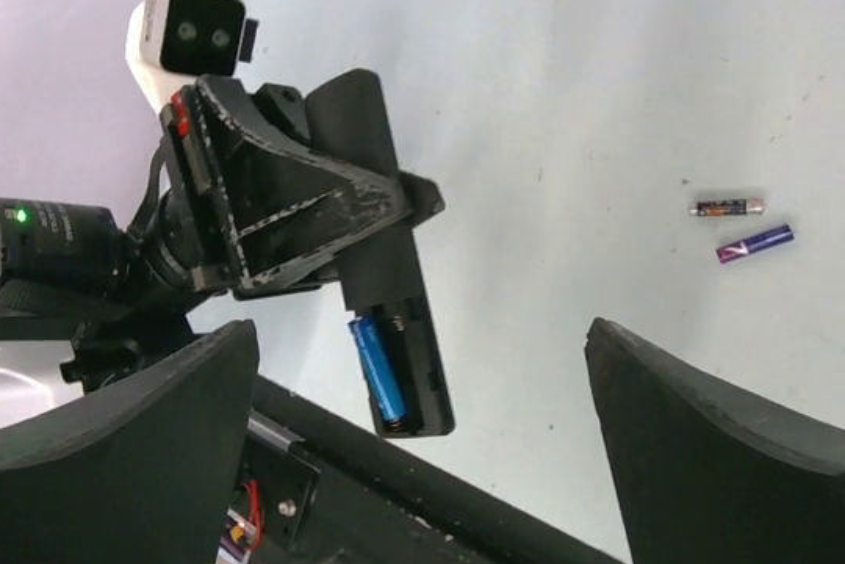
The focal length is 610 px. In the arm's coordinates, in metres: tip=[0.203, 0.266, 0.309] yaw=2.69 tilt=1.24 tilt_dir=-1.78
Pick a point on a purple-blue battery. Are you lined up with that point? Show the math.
Purple-blue battery: at (765, 240)
Spot straight below the gripper: (696, 394)
Error right in the picture ≈ 0.052 m
Error up in the picture ≈ 0.090 m
Picture right, in the arm's axes = (cos(yaw), sin(yaw)) = (cos(2.69), sin(2.69)) = (-0.900, 0.436)
Picture up, in the arm's axes = (-sin(yaw), cos(yaw)) = (-0.436, -0.900)
Move = error right × picture right + error up × picture up = 0.052 × (-0.900, 0.436) + 0.090 × (-0.436, -0.900) = (-0.086, -0.058) m
New position = tip + move = (0.203, 0.266) + (-0.086, -0.058) = (0.117, 0.208) m
Length of the move = √((-0.086)² + (-0.058)²) = 0.104 m
Lined up (within 0.02 m)? 0.104 ≥ 0.02, so no
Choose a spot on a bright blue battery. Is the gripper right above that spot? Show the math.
Bright blue battery: at (382, 381)
Spot straight below the gripper: (696, 394)
Error right in the picture ≈ -0.071 m
Error up in the picture ≈ -0.003 m
Picture right, in the arm's axes = (cos(yaw), sin(yaw)) = (cos(2.69), sin(2.69)) = (-0.900, 0.436)
Picture up, in the arm's axes = (-sin(yaw), cos(yaw)) = (-0.436, -0.900)
Move = error right × picture right + error up × picture up = -0.071 × (-0.900, 0.436) + (-0.003) × (-0.436, -0.900) = (0.065, -0.028) m
New position = tip + move = (0.203, 0.266) + (0.065, -0.028) = (0.268, 0.238) m
Length of the move = √(0.065² + (-0.028)²) = 0.071 m
Lined up (within 0.02 m)? 0.071 ≥ 0.02, so no
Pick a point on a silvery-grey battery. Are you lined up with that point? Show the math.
Silvery-grey battery: at (744, 206)
Spot straight below the gripper: (696, 394)
Error right in the picture ≈ 0.043 m
Error up in the picture ≈ 0.113 m
Picture right, in the arm's axes = (cos(yaw), sin(yaw)) = (cos(2.69), sin(2.69)) = (-0.900, 0.436)
Picture up, in the arm's axes = (-sin(yaw), cos(yaw)) = (-0.436, -0.900)
Move = error right × picture right + error up × picture up = 0.043 × (-0.900, 0.436) + 0.113 × (-0.436, -0.900) = (-0.088, -0.083) m
New position = tip + move = (0.203, 0.266) + (-0.088, -0.083) = (0.115, 0.183) m
Length of the move = √((-0.088)² + (-0.083)²) = 0.121 m
Lined up (within 0.02 m)? 0.121 ≥ 0.02, so no
